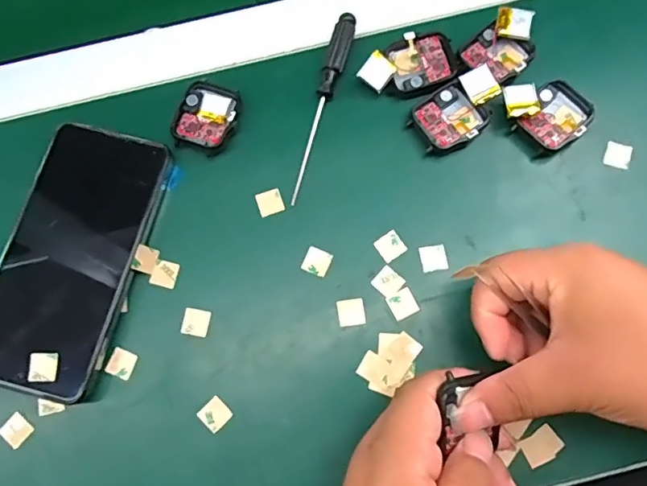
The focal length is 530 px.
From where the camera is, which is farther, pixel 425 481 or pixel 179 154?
pixel 179 154

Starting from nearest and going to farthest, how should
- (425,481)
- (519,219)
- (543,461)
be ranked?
(425,481)
(543,461)
(519,219)

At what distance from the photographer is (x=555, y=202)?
1.074 ft

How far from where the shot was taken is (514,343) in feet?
0.899

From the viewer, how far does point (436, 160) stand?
13.08 inches

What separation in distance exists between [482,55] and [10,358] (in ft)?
1.121

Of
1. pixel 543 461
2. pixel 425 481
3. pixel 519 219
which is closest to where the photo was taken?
pixel 425 481

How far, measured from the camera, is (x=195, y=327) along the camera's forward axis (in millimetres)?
315

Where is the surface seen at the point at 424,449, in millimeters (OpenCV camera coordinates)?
(45, 92, 234)

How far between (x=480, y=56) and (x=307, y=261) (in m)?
0.175

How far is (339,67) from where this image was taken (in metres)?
0.340

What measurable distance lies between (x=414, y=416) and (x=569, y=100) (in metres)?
0.226

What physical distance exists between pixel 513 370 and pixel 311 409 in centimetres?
11.5

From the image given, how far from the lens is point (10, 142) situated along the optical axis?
1.144ft

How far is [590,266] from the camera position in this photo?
24.0 cm

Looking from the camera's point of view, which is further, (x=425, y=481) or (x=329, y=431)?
(x=329, y=431)

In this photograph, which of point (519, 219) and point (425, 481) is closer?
point (425, 481)

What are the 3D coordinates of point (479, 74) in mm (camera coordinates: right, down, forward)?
(99, -107, 334)

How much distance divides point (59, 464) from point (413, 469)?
8.15 inches

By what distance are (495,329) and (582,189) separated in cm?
12.4

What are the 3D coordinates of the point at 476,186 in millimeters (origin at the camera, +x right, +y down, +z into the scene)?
(96, -36, 330)

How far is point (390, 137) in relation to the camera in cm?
33.6

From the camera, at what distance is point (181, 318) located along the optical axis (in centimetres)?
31.8
